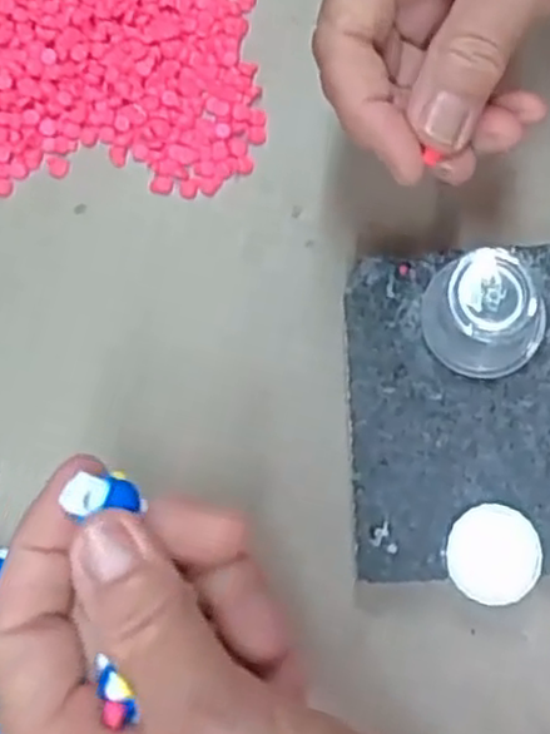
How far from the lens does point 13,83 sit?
0.996 ft

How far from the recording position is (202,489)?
0.29 metres

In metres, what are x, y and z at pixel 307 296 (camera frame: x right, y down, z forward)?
(0.011, -0.025, 0.295)

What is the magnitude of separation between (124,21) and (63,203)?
7.0 cm

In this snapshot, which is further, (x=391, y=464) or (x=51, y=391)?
(x=51, y=391)

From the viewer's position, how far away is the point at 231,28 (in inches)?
12.00

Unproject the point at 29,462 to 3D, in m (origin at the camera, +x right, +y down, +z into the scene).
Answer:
(-0.079, 0.029, 0.300)

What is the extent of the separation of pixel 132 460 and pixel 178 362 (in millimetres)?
34

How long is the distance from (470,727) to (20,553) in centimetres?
13.8

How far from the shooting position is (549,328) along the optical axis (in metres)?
0.26

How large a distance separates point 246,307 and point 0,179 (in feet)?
0.33

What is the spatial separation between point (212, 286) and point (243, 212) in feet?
0.09

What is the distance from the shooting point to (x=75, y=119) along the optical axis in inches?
12.07

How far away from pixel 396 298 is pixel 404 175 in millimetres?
61

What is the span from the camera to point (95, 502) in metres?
0.22

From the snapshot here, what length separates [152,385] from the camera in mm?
301

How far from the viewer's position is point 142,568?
211mm

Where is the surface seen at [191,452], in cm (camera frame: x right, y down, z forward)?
(-2.7, 2.6, 29.6)

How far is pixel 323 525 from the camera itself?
0.29 meters
